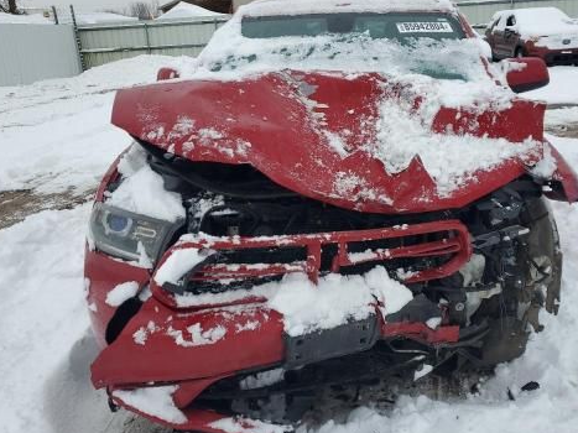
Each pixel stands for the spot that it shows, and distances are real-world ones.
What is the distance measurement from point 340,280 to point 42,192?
14.9 feet

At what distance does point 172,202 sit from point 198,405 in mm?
726

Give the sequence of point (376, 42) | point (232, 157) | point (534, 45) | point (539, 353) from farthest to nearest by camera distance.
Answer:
point (534, 45) → point (376, 42) → point (539, 353) → point (232, 157)

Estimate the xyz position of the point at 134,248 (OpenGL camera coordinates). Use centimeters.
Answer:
(-54, -11, -186)

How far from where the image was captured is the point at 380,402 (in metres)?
2.11

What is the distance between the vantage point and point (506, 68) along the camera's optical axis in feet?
9.57

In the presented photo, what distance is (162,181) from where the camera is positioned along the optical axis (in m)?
1.98

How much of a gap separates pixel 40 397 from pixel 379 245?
5.27 ft

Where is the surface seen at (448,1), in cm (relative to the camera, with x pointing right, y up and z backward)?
(111, 149, -357)

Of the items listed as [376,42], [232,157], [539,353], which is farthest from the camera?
[376,42]

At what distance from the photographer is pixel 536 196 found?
2.15 m

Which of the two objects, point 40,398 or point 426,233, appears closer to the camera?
point 426,233

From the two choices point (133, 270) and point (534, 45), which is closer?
point (133, 270)

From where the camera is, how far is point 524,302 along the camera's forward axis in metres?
2.11

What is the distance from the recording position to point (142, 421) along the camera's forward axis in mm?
2221

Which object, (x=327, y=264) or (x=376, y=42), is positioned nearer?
(x=327, y=264)

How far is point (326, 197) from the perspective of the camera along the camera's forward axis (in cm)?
171

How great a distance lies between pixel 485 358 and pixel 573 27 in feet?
42.8

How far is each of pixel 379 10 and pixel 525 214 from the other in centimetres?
170

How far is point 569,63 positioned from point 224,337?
1423cm

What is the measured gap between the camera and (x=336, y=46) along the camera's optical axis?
2976mm

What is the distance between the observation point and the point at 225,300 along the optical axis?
1.76 m

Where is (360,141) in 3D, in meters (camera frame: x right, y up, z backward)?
(0.26, 0.27, -1.87)
